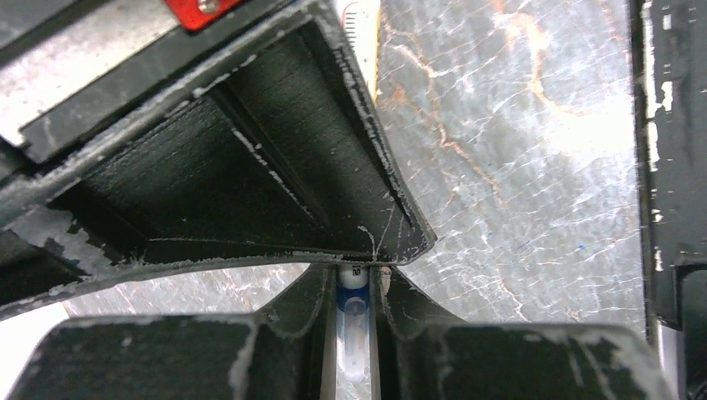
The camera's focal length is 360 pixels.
Question: Could you estimate how far the point at (193, 197) is from the camera, in m? No need to be exact.
Answer: about 0.07 m

Question: What distance is the point at (678, 319) from the camera at, in m? No need to be exact.
Answer: about 0.24 m

Question: How far from the point at (267, 117) is the point at (678, 319), in m? No need to be exact.
Answer: about 0.30 m

Question: How far is the point at (459, 76) beyond the point at (267, 117) as seen from the camera, in m? No need to be exact.
Answer: about 0.16 m

Question: Report the point-to-point distance between the point at (459, 76) and the point at (279, 241). I need it in m. No need to be exact.
Answer: about 0.19 m

Question: Range to the point at (279, 241), in m? No need to be exact.
Answer: about 0.09 m

Question: How far is the point at (503, 185) to the point at (193, 197), in m? No need to be exact.
Answer: about 0.22 m

